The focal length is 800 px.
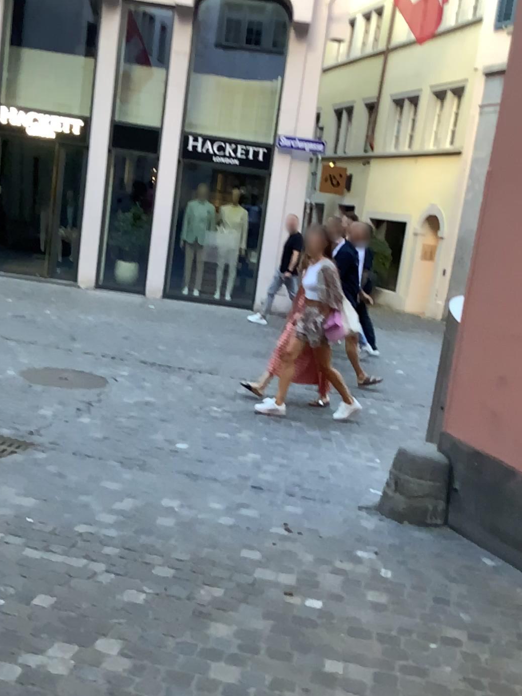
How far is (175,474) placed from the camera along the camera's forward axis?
470cm

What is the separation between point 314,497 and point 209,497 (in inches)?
25.7

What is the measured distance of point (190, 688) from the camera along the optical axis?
2.43 m

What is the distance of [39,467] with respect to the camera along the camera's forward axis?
4.45 m

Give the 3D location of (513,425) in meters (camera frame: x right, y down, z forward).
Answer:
(1.27, 0.39, 4.03)

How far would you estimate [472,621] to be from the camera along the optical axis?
3249 mm

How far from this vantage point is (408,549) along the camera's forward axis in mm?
4005

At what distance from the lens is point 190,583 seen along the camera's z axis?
3215 millimetres

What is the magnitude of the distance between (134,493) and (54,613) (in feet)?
4.83

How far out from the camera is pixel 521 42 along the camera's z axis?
410 centimetres

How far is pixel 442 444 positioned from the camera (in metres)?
4.58

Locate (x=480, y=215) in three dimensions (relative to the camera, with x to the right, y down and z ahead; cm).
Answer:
(120, -73, 436)

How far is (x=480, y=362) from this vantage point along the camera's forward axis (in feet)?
14.2

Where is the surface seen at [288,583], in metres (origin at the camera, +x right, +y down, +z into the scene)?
(0.11, 0.98, 3.35)
